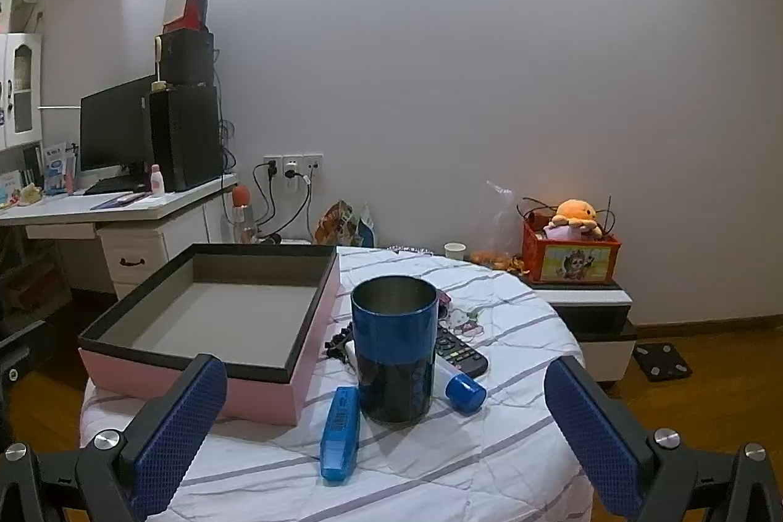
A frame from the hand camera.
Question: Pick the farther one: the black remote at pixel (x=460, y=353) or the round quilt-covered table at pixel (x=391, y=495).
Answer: Between the black remote at pixel (x=460, y=353) and the round quilt-covered table at pixel (x=391, y=495), the more distant from the lens is the black remote.

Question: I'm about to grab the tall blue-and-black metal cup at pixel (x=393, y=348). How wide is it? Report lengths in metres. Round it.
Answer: Width-wise, the tall blue-and-black metal cup at pixel (x=393, y=348) comes in at 0.06 m.

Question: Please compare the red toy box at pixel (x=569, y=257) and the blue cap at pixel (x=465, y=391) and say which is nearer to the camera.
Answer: The red toy box at pixel (x=569, y=257) and the blue cap at pixel (x=465, y=391) differ in depth, and the closer of them is the blue cap.

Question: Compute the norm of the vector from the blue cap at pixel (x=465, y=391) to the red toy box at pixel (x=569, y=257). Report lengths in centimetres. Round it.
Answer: Measured in 3D, the distance from the blue cap at pixel (x=465, y=391) to the red toy box at pixel (x=569, y=257) is 105 cm.

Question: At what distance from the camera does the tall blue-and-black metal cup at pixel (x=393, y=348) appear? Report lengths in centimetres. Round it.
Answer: The z-distance from the camera to the tall blue-and-black metal cup at pixel (x=393, y=348) is 27 cm.

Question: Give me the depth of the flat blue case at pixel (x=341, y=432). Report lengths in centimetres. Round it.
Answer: The z-distance from the camera to the flat blue case at pixel (x=341, y=432) is 27 cm.

